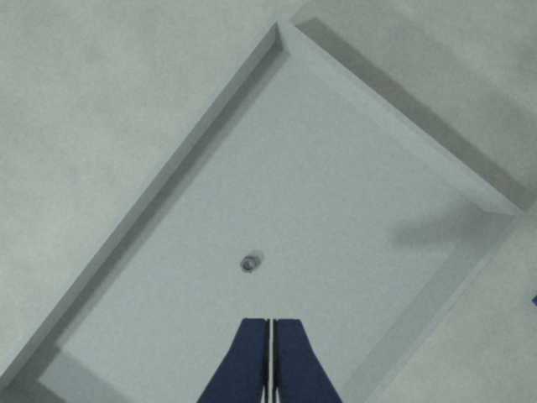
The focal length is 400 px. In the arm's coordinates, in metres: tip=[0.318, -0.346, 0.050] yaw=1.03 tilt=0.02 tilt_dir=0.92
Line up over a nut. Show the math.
Nut: at (245, 269)
Going straight down, the gripper lands at: (268, 268)
Offset right in the picture ≈ -0.015 m
Offset up in the picture ≈ -0.001 m
Picture right, in the arm's axes = (cos(yaw), sin(yaw)) = (cos(1.03), sin(1.03)) = (0.515, 0.857)
Picture up, in the arm's axes = (-sin(yaw), cos(yaw)) = (-0.857, 0.515)
Move = offset right × picture right + offset up × picture up = -0.015 × (0.515, 0.857) + (-0.001) × (-0.857, 0.515) = (-0.007, -0.013) m
New position = tip + move = (0.318, -0.346) + (-0.007, -0.013) = (0.311, -0.359) m
Length of the move = √((-0.007)² + (-0.013)²) = 0.015 m
Already lined up (within 0.02 m)? 0.015 < 0.02, so yes
